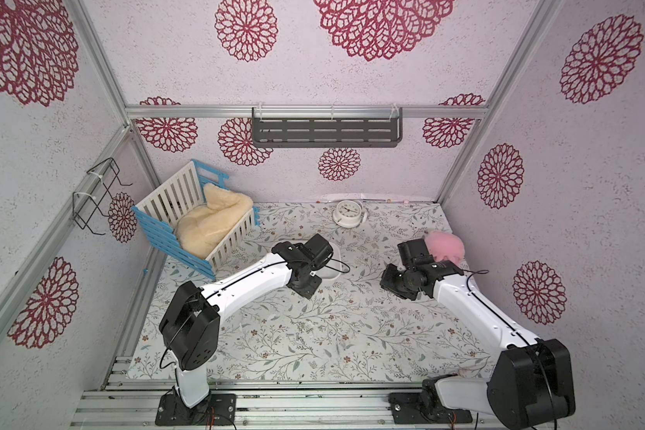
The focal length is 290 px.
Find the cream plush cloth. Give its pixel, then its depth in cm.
(222, 207), 111.8 cm
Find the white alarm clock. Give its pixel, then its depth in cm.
(348, 213), 115.0 cm
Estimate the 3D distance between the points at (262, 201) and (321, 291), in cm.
50.0
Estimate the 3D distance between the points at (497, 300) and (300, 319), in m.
0.649
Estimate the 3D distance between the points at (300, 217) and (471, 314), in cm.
76.9
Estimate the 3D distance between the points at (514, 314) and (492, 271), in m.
0.145
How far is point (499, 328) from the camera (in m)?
0.465
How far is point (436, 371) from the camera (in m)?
0.816
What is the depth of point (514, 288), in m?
0.876
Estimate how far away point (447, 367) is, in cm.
82.4
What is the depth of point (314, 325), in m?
0.900
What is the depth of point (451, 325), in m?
0.902
